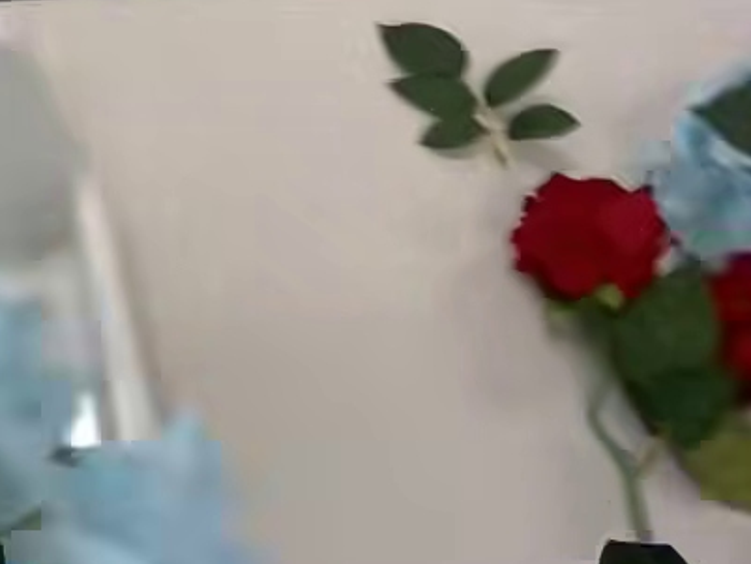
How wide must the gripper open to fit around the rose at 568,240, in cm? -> 7.5
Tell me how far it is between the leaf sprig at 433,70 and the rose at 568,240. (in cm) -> 17.5
